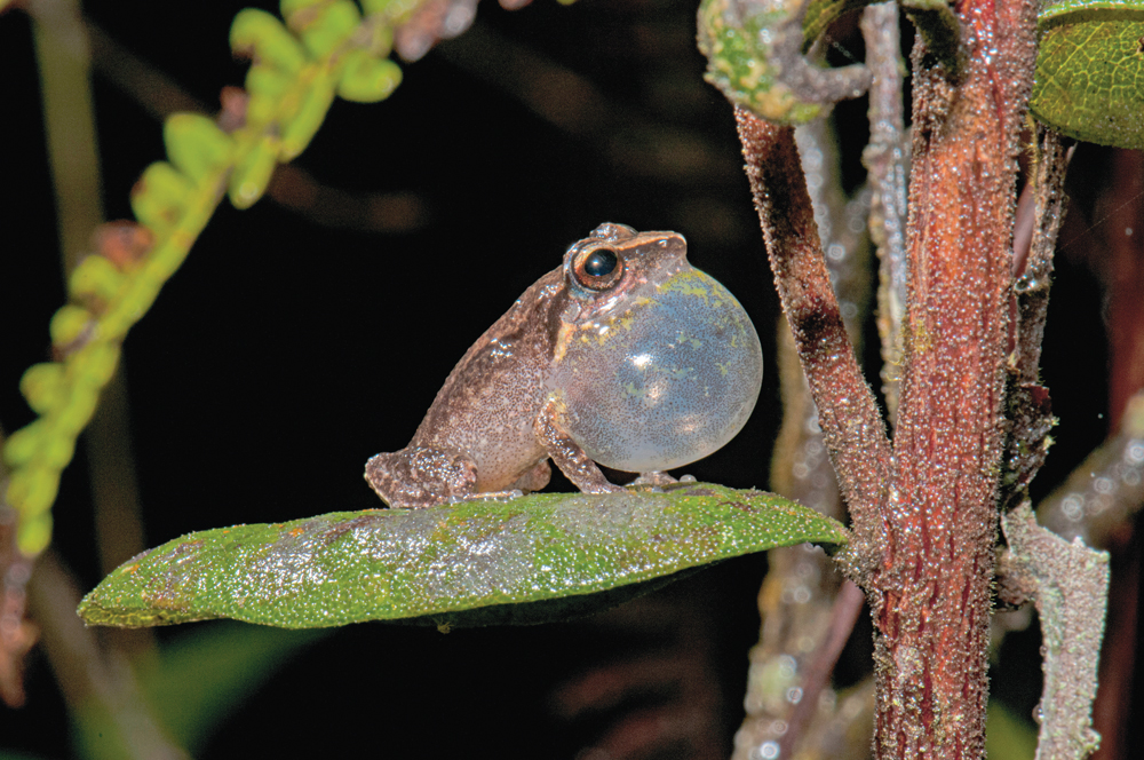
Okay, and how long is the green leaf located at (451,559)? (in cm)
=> That's around 4.4 centimetres.
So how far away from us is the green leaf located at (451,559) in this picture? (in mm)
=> Its depth is about 72 millimetres.
